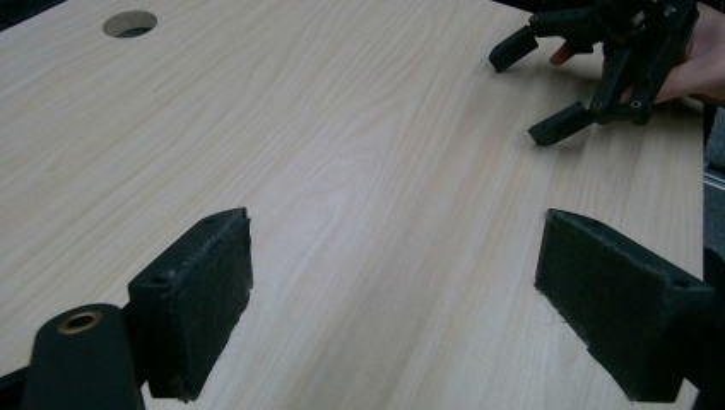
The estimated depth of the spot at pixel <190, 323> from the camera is 6.7 cm.
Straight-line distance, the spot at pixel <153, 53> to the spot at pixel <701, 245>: 46.3 cm.
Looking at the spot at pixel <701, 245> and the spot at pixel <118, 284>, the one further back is the spot at pixel <701, 245>.
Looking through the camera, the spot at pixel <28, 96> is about 29.8 cm away.
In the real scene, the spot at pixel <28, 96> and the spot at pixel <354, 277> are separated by 30.6 cm, point to point.
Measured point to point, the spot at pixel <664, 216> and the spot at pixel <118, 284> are 36.3 cm apart.
